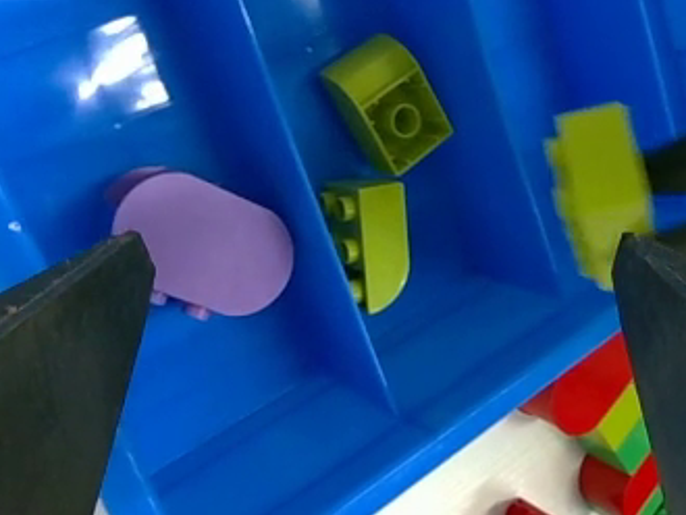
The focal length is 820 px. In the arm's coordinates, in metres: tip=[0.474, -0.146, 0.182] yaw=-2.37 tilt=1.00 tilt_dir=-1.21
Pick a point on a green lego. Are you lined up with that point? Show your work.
Green lego: at (377, 86)
Where the gripper would land, going straight down: (178, 213)
Error right in the image ≈ 0.078 m
Error up in the image ≈ 0.044 m
Image right, in the arm's axes = (cos(yaw), sin(yaw)) = (cos(-2.37), sin(-2.37)) = (-0.717, -0.697)
Image up, in the arm's axes = (-sin(yaw), cos(yaw)) = (0.697, -0.717)
Move = error right × image right + error up × image up = 0.078 × (-0.717, -0.697) + 0.044 × (0.697, -0.717) = (-0.025, -0.086) m
Goal = tip + move = (0.474, -0.146) + (-0.025, -0.086) = (0.449, -0.232) m
Distance to move = √((-0.025)² + (-0.086)²) = 0.090 m
Lined up (within 0.02 m)? 0.090 ≥ 0.02, so no
